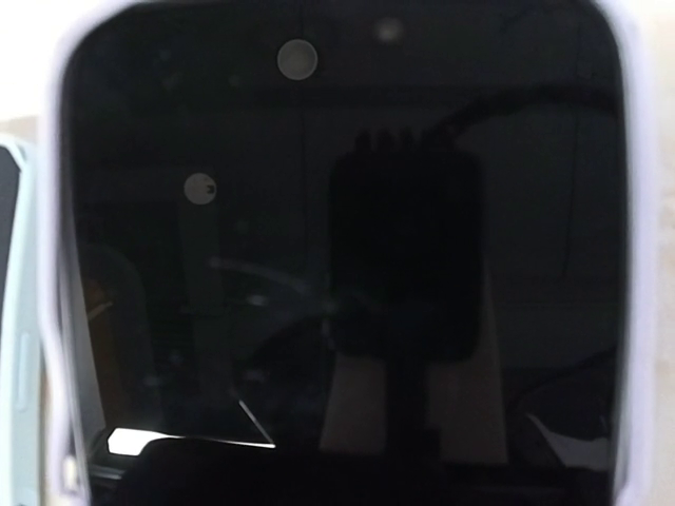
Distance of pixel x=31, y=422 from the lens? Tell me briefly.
Maybe 11.0 centimetres.

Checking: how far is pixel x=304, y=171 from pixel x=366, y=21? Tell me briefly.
Somewhere around 3.9 centimetres.

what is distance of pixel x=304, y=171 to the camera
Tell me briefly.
Close to 12.1 centimetres.

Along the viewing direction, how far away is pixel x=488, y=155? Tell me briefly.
Looks like 11.6 centimetres.

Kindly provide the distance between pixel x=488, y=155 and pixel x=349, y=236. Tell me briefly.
It comes to 3.6 centimetres.

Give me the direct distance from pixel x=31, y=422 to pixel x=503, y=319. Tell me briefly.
Approximately 10.9 centimetres.

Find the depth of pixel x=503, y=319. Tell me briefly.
Its depth is about 11.5 centimetres.

